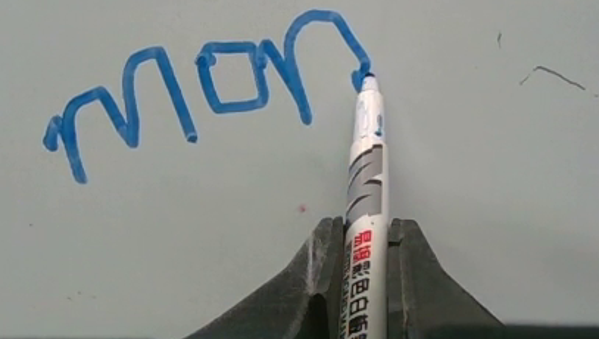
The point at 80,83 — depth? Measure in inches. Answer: 6.9
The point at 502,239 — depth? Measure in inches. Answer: 7.7
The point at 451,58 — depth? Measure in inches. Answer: 7.0
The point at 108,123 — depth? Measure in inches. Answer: 7.1
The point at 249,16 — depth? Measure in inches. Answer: 6.8
